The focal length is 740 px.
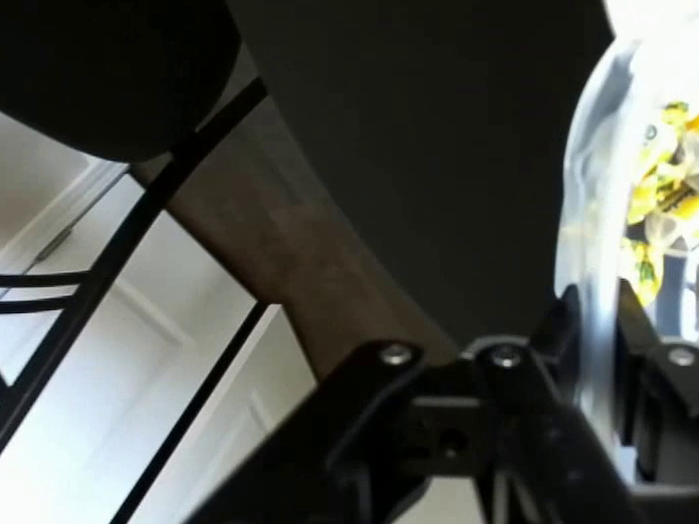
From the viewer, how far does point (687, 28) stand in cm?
15.8

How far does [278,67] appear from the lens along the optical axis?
44.2 cm

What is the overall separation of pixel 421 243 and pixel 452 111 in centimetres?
11.4

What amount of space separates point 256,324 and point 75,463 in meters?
0.498

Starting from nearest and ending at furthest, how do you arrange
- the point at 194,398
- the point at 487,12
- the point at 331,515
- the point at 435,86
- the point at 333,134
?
1. the point at 331,515
2. the point at 487,12
3. the point at 435,86
4. the point at 333,134
5. the point at 194,398

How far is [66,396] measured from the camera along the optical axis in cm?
132.0

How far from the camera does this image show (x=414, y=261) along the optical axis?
51.7 cm

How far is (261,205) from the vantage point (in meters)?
1.562

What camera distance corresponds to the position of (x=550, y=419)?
100 millimetres

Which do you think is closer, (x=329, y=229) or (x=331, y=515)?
(x=331, y=515)

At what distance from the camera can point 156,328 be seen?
148.9 cm

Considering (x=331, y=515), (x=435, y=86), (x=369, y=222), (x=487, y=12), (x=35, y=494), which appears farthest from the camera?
(x=35, y=494)

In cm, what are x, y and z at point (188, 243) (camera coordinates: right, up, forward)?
(-33.0, 3.9, 160.6)

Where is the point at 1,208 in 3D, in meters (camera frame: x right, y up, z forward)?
(-0.563, 0.088, 1.311)

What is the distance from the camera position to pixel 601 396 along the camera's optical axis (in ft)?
0.340

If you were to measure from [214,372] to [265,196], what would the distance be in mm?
376

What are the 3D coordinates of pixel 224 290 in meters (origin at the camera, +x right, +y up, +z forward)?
(-0.263, -0.062, 1.642)

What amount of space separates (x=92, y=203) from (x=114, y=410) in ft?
1.229

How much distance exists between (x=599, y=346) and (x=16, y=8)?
838 mm

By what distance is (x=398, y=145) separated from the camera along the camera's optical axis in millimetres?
447

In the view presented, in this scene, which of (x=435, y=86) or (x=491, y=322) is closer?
(x=435, y=86)

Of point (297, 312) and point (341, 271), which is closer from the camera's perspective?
point (341, 271)

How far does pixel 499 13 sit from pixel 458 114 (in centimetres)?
6.8
